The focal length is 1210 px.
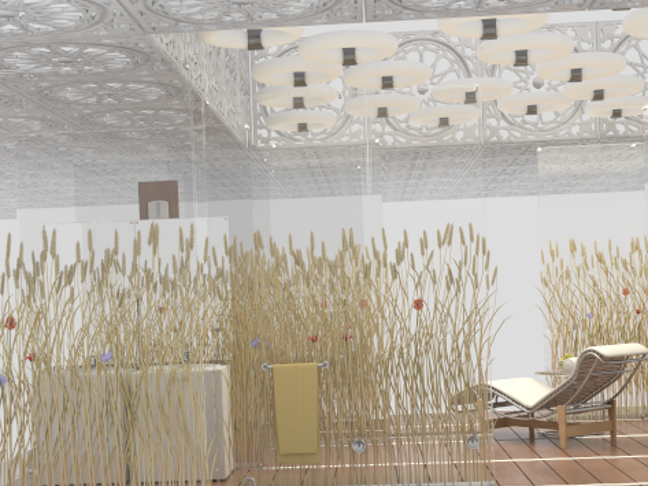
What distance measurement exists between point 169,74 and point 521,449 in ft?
15.0

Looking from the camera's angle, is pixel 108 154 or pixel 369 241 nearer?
pixel 108 154

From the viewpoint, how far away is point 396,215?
310 inches

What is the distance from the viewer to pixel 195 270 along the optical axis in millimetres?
6652

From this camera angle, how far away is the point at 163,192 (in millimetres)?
6675

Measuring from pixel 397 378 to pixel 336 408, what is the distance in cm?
44

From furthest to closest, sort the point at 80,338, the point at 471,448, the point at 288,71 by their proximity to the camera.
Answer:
the point at 288,71
the point at 471,448
the point at 80,338

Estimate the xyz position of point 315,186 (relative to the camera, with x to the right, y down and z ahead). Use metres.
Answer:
(-0.05, -0.36, 7.90)

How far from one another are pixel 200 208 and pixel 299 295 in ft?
5.35

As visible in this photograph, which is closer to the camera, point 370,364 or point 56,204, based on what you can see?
point 56,204

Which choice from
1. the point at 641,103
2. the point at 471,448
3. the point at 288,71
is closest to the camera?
the point at 471,448

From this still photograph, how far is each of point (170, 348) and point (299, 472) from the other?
1.65 m

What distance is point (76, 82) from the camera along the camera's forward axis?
672 cm

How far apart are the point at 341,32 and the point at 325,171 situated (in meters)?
1.13

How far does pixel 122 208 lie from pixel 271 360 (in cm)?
170

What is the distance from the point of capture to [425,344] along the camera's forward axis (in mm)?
7828

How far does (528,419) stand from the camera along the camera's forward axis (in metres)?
9.92

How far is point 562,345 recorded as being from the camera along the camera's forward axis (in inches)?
453

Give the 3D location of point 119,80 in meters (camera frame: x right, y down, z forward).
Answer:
(-1.12, -0.89, 6.71)

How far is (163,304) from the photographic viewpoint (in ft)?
21.8

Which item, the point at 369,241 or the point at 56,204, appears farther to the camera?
the point at 369,241

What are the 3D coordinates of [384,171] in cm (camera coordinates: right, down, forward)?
(39, -46, 788)

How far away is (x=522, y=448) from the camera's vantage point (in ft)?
31.9
